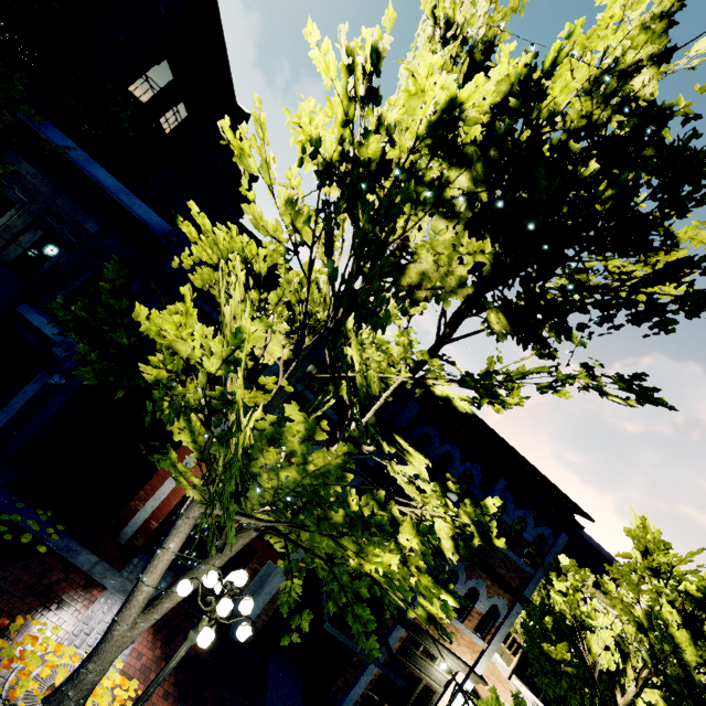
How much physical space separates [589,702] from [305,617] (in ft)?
34.4

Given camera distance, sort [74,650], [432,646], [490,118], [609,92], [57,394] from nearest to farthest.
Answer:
[490,118], [609,92], [74,650], [57,394], [432,646]

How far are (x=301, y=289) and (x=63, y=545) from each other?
8641 millimetres

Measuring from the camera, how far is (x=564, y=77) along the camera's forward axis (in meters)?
5.52

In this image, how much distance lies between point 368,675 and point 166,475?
8643mm

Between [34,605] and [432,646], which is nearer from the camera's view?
[34,605]

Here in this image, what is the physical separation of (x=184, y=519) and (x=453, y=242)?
6.55 m

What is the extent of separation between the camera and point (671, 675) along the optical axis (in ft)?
25.1

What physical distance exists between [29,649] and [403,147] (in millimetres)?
10322

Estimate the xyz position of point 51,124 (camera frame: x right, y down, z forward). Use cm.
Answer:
(-828, -628, 969)

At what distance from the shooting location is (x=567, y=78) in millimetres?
5535

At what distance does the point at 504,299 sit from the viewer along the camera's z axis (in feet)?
21.7

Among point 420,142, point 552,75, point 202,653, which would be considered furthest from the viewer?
point 202,653

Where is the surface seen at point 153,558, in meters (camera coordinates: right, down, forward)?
(-3.51, 3.63, 6.22)

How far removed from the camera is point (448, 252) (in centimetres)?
531

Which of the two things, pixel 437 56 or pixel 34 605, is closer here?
pixel 437 56

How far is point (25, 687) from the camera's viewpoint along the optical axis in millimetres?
5867

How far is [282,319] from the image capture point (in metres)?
7.34

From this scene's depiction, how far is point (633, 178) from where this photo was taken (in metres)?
5.53

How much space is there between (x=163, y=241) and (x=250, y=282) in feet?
24.1

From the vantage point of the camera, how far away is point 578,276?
9336 mm

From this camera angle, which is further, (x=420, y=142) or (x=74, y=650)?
(x=74, y=650)

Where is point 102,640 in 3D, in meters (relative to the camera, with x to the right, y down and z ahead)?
(-4.34, 4.97, 6.10)
